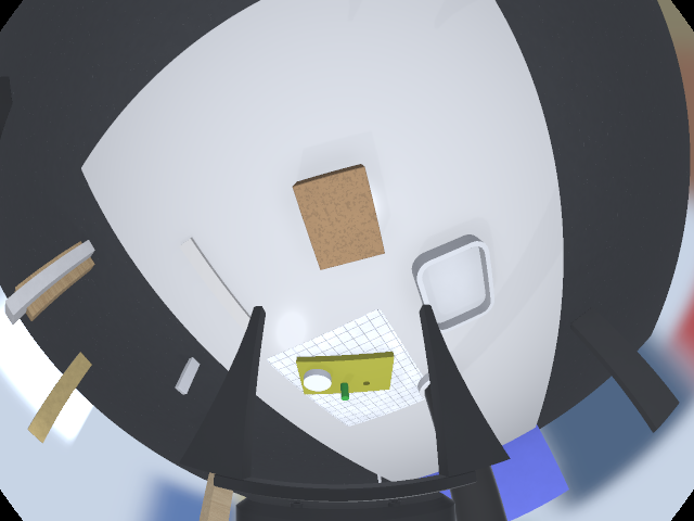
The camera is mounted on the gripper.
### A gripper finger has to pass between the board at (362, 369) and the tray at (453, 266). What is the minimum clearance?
~0.082 meters

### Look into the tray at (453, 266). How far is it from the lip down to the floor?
~0.017 meters

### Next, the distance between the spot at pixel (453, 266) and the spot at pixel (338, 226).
~0.178 meters

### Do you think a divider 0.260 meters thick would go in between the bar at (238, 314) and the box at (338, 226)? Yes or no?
no

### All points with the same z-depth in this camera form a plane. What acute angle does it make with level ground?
~26 deg

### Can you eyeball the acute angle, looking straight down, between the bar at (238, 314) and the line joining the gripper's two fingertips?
~64 deg

